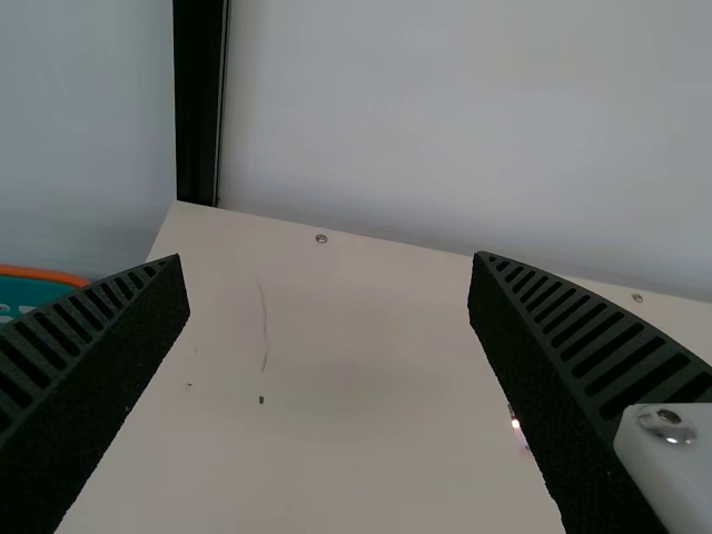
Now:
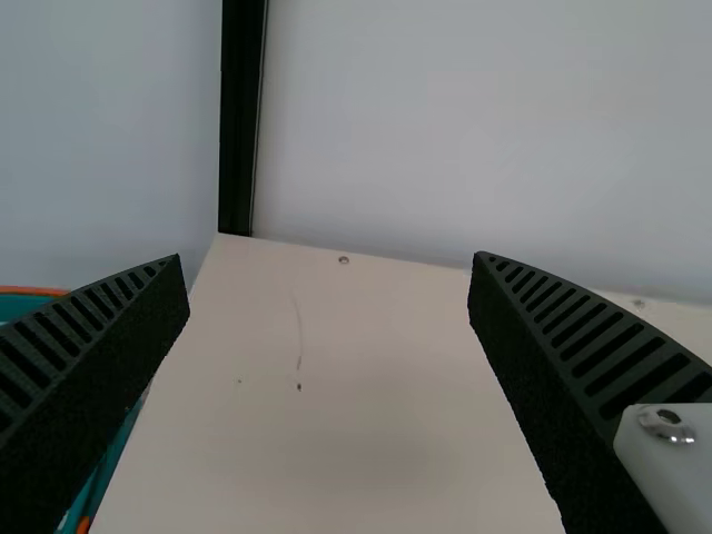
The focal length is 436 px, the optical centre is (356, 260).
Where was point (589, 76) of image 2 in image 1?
[620, 40]
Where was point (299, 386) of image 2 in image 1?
[261, 399]
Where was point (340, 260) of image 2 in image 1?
[318, 239]
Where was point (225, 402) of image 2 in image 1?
[172, 416]
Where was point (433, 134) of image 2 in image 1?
[431, 98]
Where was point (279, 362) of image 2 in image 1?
[239, 365]
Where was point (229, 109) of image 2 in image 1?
[185, 54]
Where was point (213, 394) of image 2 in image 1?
[158, 406]
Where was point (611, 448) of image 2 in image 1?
on the gripper
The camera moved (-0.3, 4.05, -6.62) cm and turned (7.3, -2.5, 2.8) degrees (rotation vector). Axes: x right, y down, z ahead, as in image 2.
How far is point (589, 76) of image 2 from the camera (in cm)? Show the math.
Match in image 1: (620, 40)
Lens distortion: small
With the camera's turn undone = (620, 40) rotated by (-7.3, 2.5, -2.8) degrees = (621, 89)
Parallax in x = 621 - 589 = 32 px
Pixels from centre = 621 - 356 = 265 px
Depth = (focal length × move right - pixels from centre × move ahead) / parallax = (436 × (-0.3) - 265 × (-6.62)) / 32 = (-130.8 - (-1754.3)) / 32 = 1623.5 / 32 = 50.7 cm
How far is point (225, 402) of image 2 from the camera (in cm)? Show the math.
Match in image 1: (172, 416)
Lens distortion: small
With the camera's turn undone = (172, 416) rotated by (-7.3, 2.5, -2.8) degrees = (194, 488)
Parallax in y = 488 - 402 = 86 px
Pixels from centre = 488 - 260 = 228 px
Depth = (focal length × move down - pixels from centre × move ahead) / parallax = (436 × 4.05 - 228 × (-6.62)) / 86 = (1765.8 - (-1509.36)) / 86 = 3275.16 / 86 = 38.1 cm
